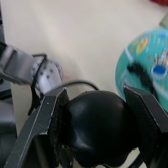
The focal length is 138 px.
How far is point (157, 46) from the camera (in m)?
0.21
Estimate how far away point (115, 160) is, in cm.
6.8
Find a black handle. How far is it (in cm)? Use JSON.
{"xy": [97, 122], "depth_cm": 7.1}
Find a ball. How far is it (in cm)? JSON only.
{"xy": [165, 66], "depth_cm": 19.8}
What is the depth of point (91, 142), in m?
0.07
